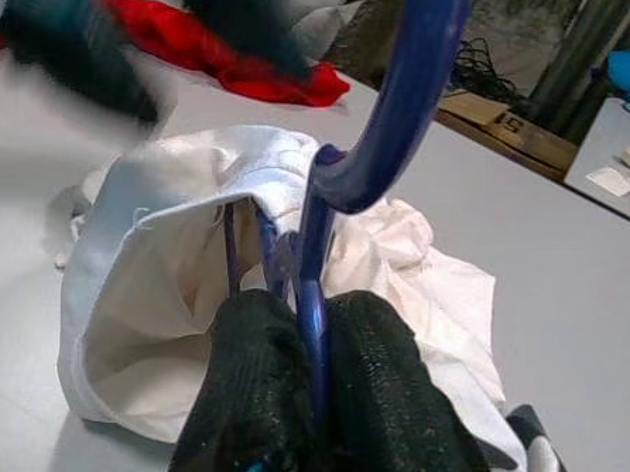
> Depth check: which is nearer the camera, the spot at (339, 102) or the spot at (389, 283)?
Closer: the spot at (389, 283)
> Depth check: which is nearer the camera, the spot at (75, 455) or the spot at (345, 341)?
Closer: the spot at (345, 341)
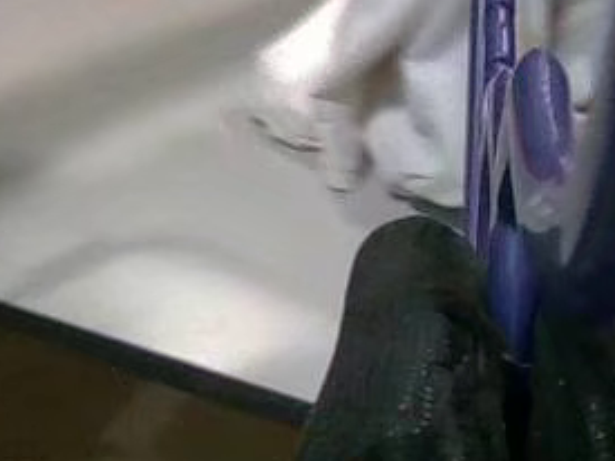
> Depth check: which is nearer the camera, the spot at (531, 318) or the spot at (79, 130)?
Closer: the spot at (531, 318)
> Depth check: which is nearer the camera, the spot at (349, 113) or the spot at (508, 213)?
Closer: the spot at (508, 213)
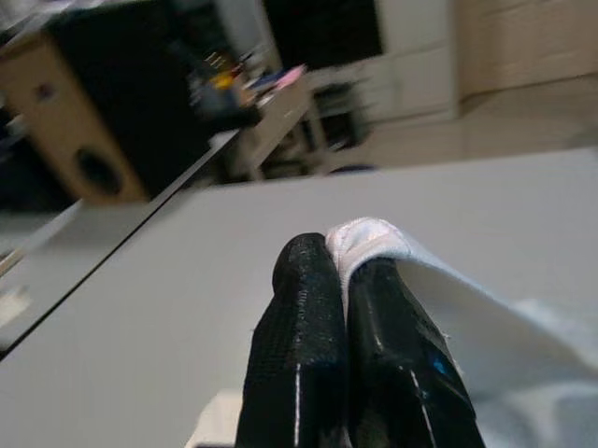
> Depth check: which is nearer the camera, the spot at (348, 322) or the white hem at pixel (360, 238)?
Closer: the spot at (348, 322)
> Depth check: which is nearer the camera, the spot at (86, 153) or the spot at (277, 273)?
Closer: the spot at (277, 273)
